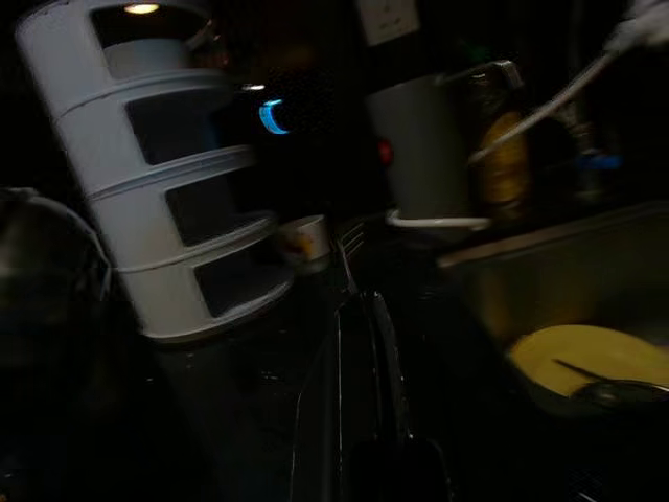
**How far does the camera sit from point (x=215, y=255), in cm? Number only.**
52.2

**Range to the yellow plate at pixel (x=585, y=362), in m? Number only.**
0.538

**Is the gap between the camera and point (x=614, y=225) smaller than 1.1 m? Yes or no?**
Yes.

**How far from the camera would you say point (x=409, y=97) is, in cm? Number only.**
53.9

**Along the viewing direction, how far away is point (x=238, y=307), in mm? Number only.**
535

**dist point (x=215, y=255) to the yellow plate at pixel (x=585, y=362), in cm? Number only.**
48.6

